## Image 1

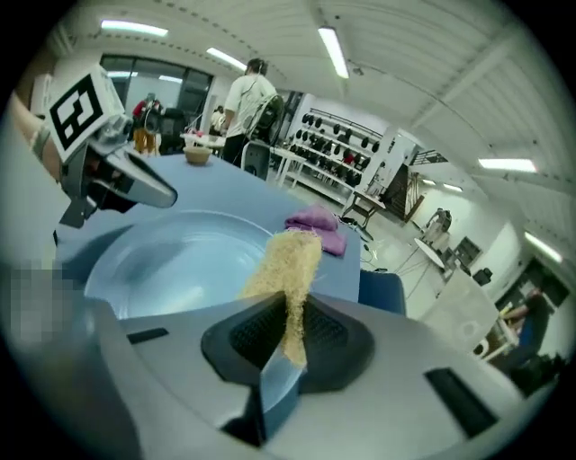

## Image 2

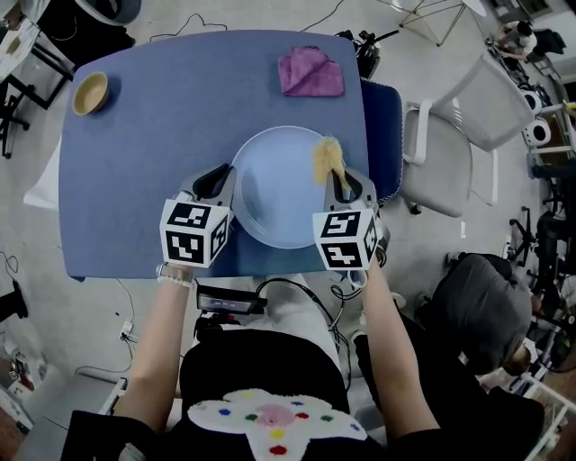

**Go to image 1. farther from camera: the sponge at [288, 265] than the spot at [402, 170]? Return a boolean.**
false

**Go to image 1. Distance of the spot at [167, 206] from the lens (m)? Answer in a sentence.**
Looking through the camera, the spot at [167, 206] is about 0.143 meters away.

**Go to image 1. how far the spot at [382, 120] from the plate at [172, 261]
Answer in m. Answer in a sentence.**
Measured point to point, the spot at [382, 120] and the plate at [172, 261] are 4.320 meters apart.

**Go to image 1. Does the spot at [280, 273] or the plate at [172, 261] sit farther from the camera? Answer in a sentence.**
Ranking the spot at [280, 273] and the plate at [172, 261] by depth, the farther comes out as the plate at [172, 261].

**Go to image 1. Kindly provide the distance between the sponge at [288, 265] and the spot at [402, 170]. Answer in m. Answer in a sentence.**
A string stretched from the sponge at [288, 265] to the spot at [402, 170] would measure 5.564 meters.

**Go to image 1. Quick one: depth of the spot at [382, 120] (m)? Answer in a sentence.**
From the lens, the spot at [382, 120] is about 2.482 meters away.

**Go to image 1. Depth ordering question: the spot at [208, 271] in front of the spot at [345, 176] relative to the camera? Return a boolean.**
true

